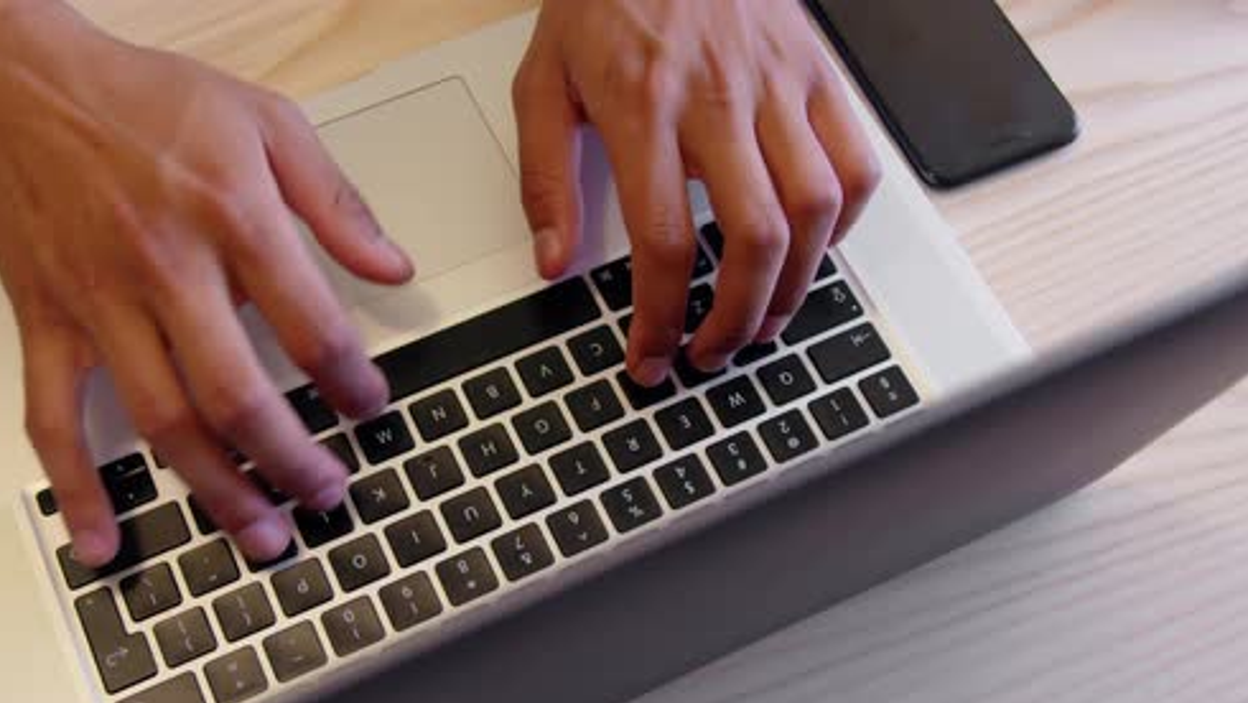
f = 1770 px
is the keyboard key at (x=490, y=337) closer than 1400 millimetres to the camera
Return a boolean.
true
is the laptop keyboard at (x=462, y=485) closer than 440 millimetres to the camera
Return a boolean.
false
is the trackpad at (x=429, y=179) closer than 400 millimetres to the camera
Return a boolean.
false
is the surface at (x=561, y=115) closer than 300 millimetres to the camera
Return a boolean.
false
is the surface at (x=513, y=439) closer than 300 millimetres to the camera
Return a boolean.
false
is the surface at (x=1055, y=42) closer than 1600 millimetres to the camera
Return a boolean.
true
